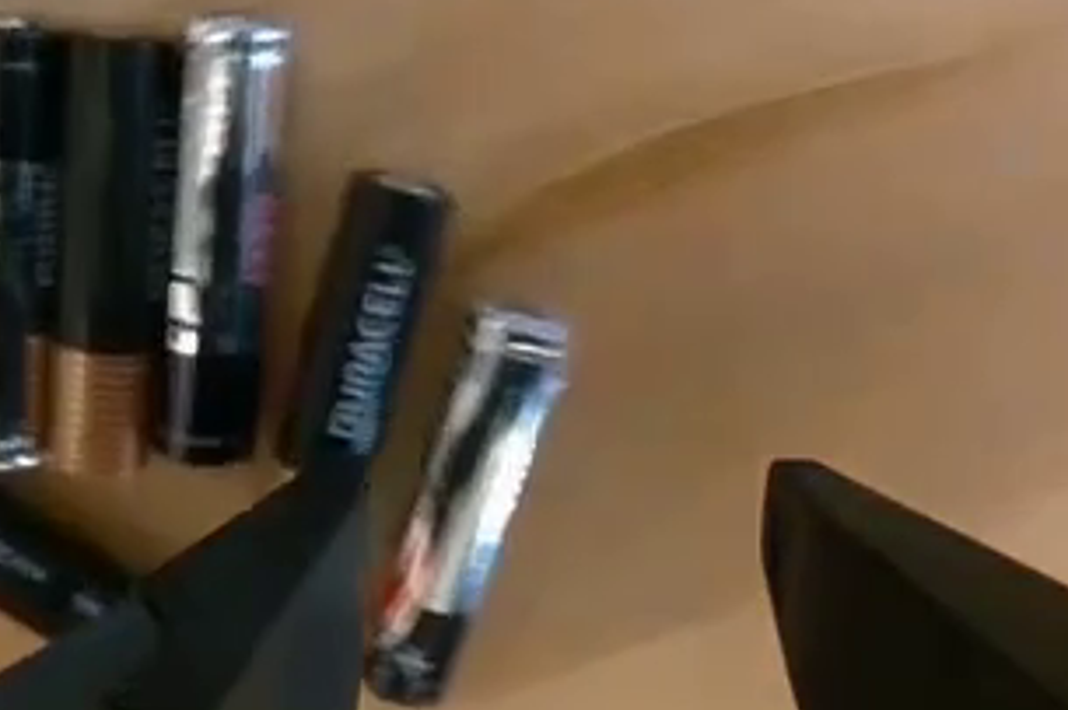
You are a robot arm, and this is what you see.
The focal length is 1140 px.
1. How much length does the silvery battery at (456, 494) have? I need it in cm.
4.3 cm end to end.
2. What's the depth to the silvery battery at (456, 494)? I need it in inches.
It's roughly 4.5 in from the lens.
